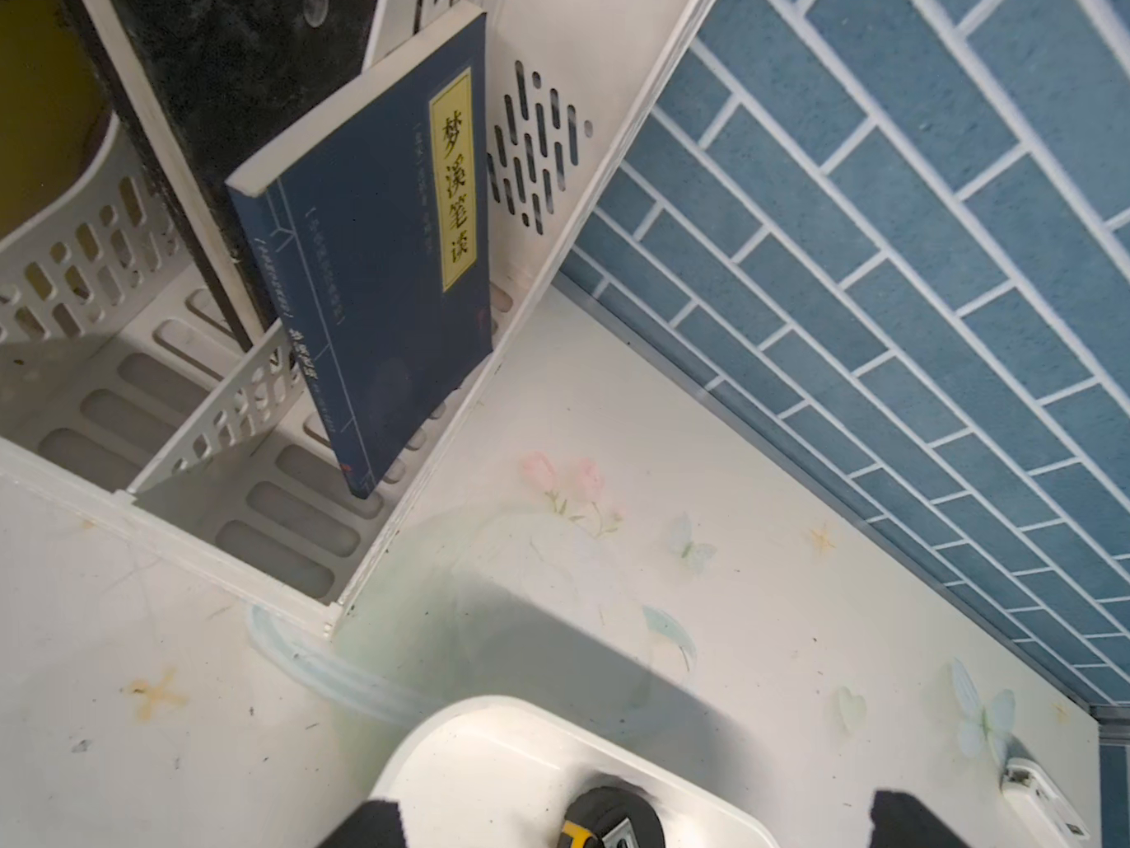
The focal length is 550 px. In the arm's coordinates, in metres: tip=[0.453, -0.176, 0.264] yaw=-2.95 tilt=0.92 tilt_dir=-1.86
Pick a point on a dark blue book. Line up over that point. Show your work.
Dark blue book: at (358, 199)
Going straight down, the gripper lands at: (418, 733)
Error right in the image ≈ -0.056 m
Error up in the image ≈ 0.172 m
Image right, in the arm's axes = (cos(yaw), sin(yaw)) = (cos(-2.95), sin(-2.95)) = (-0.982, -0.190)
Image up, in the arm's axes = (-sin(yaw), cos(yaw)) = (0.190, -0.982)
Move = error right * image right + error up * image up = -0.056 * (-0.982, -0.190) + 0.172 * (0.190, -0.982) = (0.088, -0.158) m
New position = tip + move = (0.453, -0.176) + (0.088, -0.158) = (0.541, -0.334) m
Distance to move = sqrt(0.088^2 + (-0.158)^2) = 0.181 m
Lined up before moving (within 0.02 m)? 0.181 >= 0.02, so no
